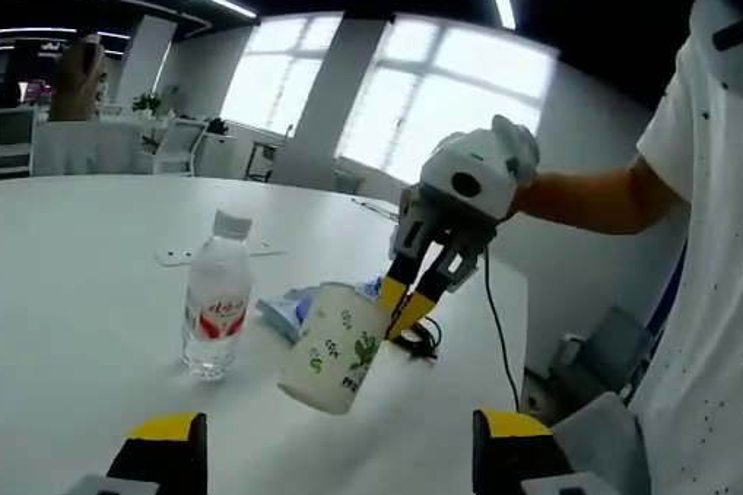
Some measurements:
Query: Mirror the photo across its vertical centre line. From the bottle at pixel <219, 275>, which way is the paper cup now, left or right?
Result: left
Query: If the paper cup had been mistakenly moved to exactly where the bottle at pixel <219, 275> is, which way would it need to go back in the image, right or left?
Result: right
